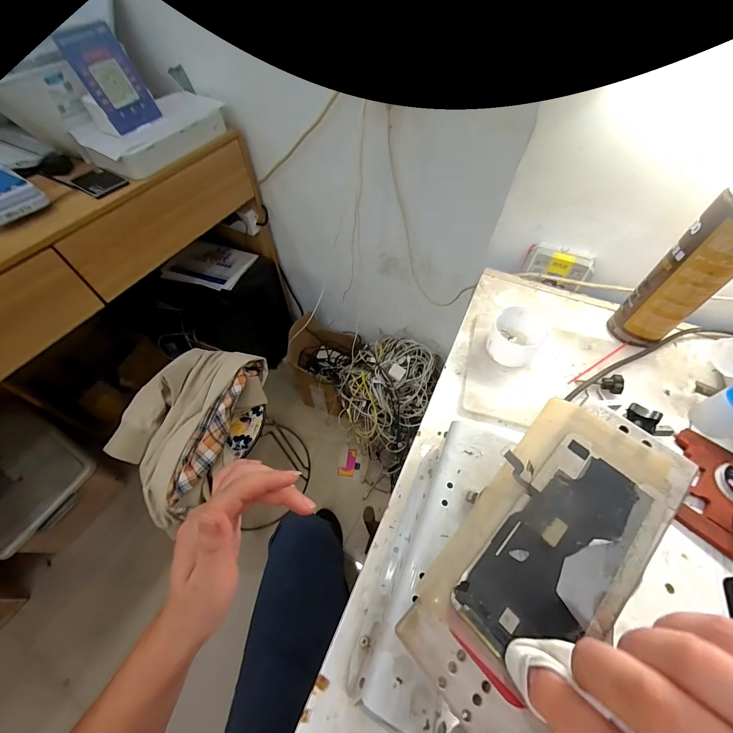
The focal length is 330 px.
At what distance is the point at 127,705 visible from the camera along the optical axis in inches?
8.90

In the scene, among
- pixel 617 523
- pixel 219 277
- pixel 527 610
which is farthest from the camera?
pixel 219 277

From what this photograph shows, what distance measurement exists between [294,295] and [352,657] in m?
1.087

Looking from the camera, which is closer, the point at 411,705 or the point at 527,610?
the point at 527,610

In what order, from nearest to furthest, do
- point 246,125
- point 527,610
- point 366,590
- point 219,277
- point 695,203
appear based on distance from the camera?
point 527,610 → point 366,590 → point 695,203 → point 246,125 → point 219,277

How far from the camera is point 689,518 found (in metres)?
0.329

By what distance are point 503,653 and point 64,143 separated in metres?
0.956

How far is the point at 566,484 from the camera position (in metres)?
0.203

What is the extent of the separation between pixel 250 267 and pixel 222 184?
0.260 m

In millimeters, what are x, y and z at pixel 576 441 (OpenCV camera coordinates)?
(142, 51, 220)

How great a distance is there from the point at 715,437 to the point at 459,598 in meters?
0.418

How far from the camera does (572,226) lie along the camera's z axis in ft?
1.548

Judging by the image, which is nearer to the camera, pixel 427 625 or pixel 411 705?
pixel 427 625

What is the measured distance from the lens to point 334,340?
1.168 meters

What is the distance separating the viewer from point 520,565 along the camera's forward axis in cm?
18.1

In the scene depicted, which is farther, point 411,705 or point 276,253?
point 276,253

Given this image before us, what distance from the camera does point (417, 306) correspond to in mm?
957

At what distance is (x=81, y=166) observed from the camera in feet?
2.098

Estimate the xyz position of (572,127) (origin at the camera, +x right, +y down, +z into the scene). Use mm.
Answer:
(250, -290, 396)

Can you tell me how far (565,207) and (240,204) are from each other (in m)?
0.778

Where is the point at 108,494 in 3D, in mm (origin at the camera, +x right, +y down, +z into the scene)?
(-805, 402, 1018)

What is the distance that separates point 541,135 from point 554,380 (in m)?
0.310

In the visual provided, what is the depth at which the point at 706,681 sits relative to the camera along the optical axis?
0.108 meters
